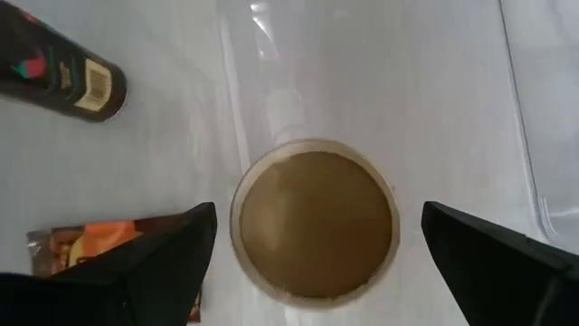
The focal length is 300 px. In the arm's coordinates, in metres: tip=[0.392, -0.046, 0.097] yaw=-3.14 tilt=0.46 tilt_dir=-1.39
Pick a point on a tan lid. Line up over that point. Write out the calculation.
Tan lid: at (315, 222)
Going straight down, the gripper lands at: (324, 213)
Offset right in the picture ≈ -0.003 m
Offset up in the picture ≈ -0.003 m
Picture right, in the arm's axes = (cos(yaw), sin(yaw)) = (cos(-3.14), sin(-3.14)) = (-1.000, -0.002)
Picture up, in the arm's axes = (-sin(yaw), cos(yaw)) = (0.002, -1.000)
Move = offset right × picture right + offset up × picture up = -0.003 × (-1.000, -0.002) + (-0.003) × (0.002, -1.000) = (0.003, 0.003) m
New position = tip + move = (0.392, -0.046) + (0.003, 0.003) = (0.395, -0.043) m
Distance to move = √(0.003² + 0.003²) = 0.004 m
Lined up to begin with (within 0.02 m)? 0.004 < 0.02, so yes
